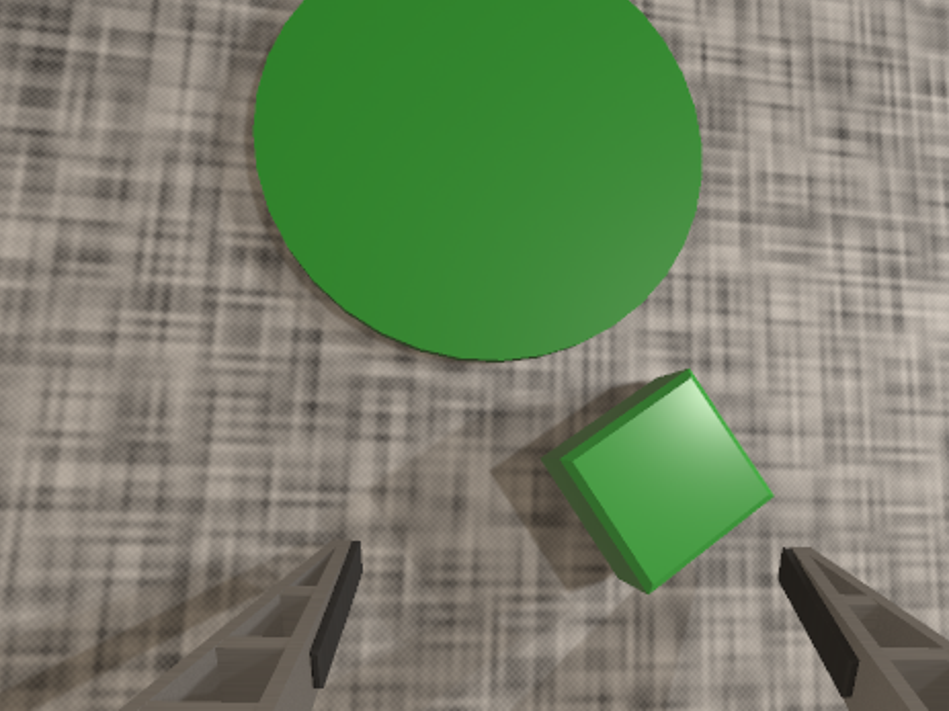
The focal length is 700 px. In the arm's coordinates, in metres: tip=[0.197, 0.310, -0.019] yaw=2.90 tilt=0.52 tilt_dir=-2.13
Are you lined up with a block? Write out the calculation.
Block: at (656, 480)
Where the gripper would land: (550, 547)
Gap right in the image ≈ 0.015 m
Gap up in the image ≈ 0.015 m
Image right, in the arm's axes = (cos(yaw), sin(yaw)) = (cos(2.90), sin(2.90)) = (-0.971, 0.239)
Image up, in the arm's axes = (-sin(yaw), cos(yaw)) = (-0.239, -0.971)
Move = gap right · image right + gap up · image up = 0.015 · (-0.971, 0.239) + 0.015 · (-0.239, -0.971) = (-0.018, -0.011) m
New position = tip + move = (0.197, 0.310) + (-0.018, -0.011) = (0.179, 0.299) m
Distance to move = √((-0.018)² + (-0.011)²) = 0.021 m
Lined up (within 0.02 m)? 0.021 ≥ 0.02, so no
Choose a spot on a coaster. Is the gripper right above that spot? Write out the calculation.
Coaster: at (478, 156)
Where the gripper would land: (550, 547)
Gap right in the image ≈ -0.017 m
Gap up in the image ≈ 0.080 m
Image right, in the arm's axes = (cos(yaw), sin(yaw)) = (cos(2.90), sin(2.90)) = (-0.971, 0.239)
Image up, in the arm's axes = (-sin(yaw), cos(yaw)) = (-0.239, -0.971)
Move = gap right · image right + gap up · image up = -0.017 · (-0.971, 0.239) + 0.080 · (-0.239, -0.971) = (-0.003, -0.082) m
New position = tip + move = (0.197, 0.310) + (-0.003, -0.082) = (0.194, 0.228) m
Distance to move = √((-0.003)² + (-0.082)²) = 0.082 m
Lined up (within 0.02 m)? 0.082 ≥ 0.02, so no
